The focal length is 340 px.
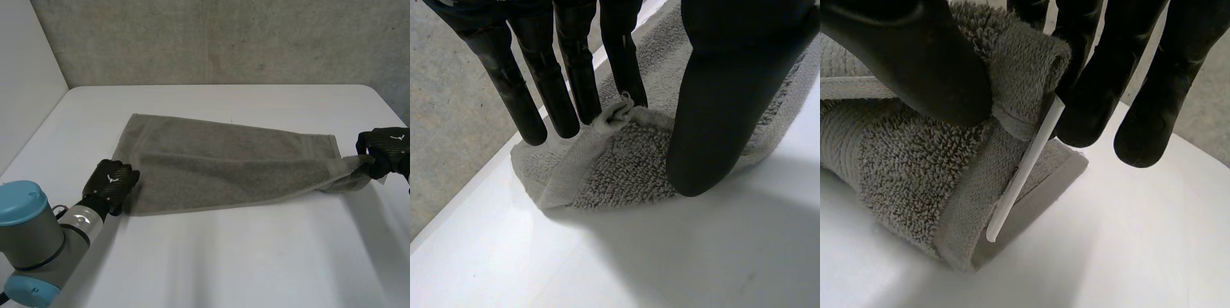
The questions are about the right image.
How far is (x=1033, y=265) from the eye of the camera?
23.1 centimetres

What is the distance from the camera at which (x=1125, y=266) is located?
269mm

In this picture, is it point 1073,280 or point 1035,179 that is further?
point 1035,179

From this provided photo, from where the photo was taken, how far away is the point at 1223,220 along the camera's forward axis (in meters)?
0.425

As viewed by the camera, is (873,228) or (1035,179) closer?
(873,228)

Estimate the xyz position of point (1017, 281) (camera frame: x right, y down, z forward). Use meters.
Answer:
(-0.005, 0.083, 0.216)

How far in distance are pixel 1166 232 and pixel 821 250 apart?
0.301 m

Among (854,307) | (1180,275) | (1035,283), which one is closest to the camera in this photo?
(854,307)

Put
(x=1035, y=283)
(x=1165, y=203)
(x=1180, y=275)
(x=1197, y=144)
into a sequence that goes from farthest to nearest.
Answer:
(x=1197, y=144) → (x=1165, y=203) → (x=1180, y=275) → (x=1035, y=283)

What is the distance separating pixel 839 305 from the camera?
163 millimetres

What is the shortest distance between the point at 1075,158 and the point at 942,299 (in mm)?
230

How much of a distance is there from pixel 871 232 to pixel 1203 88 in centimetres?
60.2

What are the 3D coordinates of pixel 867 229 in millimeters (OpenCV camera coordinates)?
(-95, 45, 202)

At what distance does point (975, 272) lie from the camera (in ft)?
0.681

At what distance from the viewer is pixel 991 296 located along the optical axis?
0.199 metres

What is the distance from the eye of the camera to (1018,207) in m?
0.272

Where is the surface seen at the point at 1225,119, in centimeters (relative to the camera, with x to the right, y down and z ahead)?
(36.9, -6.3, 60.7)

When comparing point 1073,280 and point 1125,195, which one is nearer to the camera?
point 1073,280

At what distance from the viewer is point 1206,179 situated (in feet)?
1.703

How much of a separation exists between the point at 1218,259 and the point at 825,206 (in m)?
0.363

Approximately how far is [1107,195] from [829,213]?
24.9cm

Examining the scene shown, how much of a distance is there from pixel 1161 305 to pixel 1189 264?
0.266 ft

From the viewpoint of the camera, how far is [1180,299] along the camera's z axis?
10.44 inches
